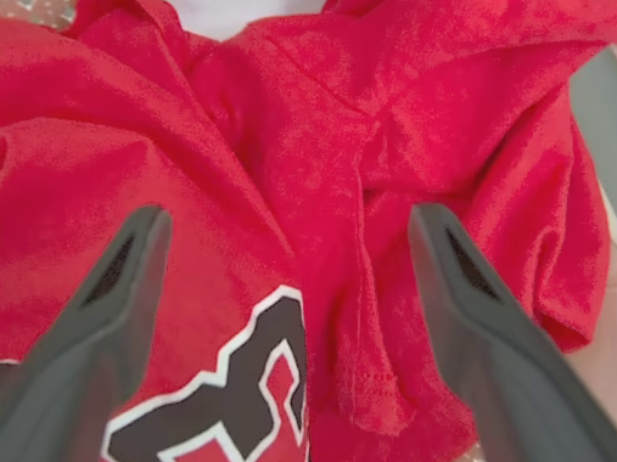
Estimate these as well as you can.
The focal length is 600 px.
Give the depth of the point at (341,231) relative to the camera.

The depth is 187 millimeters.

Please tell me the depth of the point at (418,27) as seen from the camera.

171 millimeters.

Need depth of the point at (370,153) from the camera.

Looks like 187 millimeters.

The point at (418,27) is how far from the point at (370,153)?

Around 41 millimeters, point to point.

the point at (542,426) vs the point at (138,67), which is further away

The point at (138,67), by depth.

